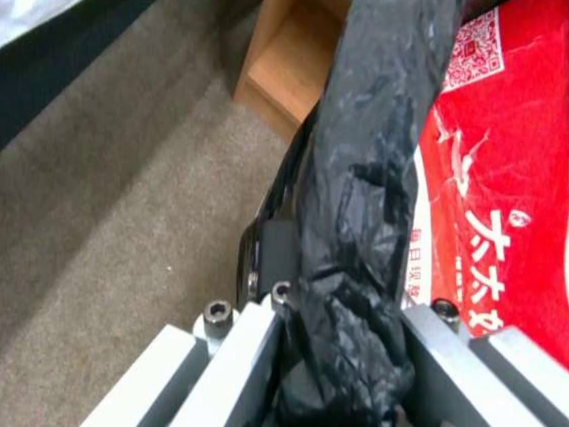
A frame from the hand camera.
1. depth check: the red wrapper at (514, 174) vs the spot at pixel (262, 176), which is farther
spot at pixel (262, 176)
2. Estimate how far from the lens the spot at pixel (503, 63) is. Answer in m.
0.160
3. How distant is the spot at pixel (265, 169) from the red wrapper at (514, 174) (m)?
0.531
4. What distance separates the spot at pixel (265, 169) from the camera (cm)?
66.3
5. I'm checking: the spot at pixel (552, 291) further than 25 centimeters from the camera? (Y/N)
N.
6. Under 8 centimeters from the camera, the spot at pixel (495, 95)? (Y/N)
N.
